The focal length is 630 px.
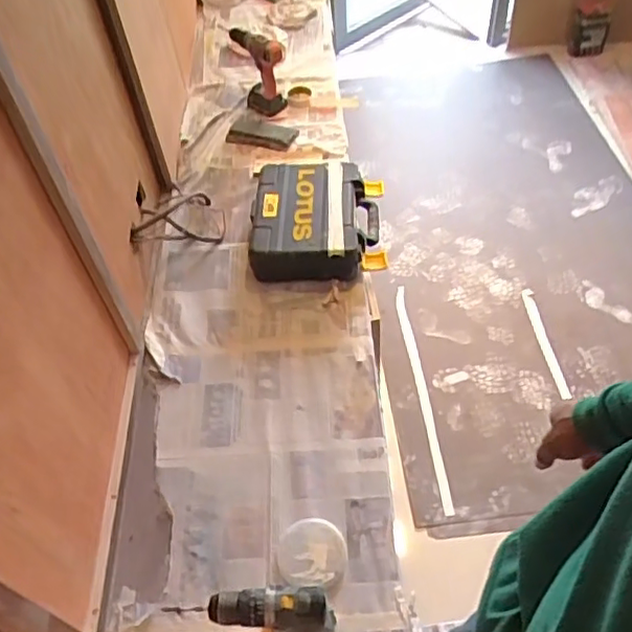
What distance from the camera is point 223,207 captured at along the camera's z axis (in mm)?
1568

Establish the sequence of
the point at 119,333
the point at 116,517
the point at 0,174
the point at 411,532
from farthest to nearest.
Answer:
the point at 411,532
the point at 119,333
the point at 116,517
the point at 0,174

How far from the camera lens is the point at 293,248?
4.517 ft

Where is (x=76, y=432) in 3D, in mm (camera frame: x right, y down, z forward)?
(-392, 191, 1038)

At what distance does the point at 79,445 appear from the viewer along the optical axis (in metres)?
1.04

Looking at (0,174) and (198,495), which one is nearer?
(0,174)

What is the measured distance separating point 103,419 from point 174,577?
30.6cm

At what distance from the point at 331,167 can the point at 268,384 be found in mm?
554

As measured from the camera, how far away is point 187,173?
66.86 inches

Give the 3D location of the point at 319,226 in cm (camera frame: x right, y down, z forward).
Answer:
(0.8, -19.8, 140.1)

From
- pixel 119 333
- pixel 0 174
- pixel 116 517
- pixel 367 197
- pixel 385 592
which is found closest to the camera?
pixel 0 174

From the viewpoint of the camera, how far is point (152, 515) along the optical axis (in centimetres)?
115.6

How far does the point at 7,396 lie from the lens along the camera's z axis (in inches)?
32.80

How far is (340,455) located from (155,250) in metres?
0.67

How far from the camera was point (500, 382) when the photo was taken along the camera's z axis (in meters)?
2.06

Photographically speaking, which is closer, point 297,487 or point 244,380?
point 297,487

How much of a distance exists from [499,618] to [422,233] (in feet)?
6.56

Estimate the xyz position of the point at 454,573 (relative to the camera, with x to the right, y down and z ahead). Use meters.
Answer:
(0.387, 0.720, 1.768)

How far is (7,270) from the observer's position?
85.9 centimetres

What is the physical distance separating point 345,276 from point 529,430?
913 mm

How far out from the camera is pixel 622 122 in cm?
252.8

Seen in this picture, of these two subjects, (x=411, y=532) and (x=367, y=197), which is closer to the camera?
(x=367, y=197)

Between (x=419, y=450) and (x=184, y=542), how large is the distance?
1.01 meters
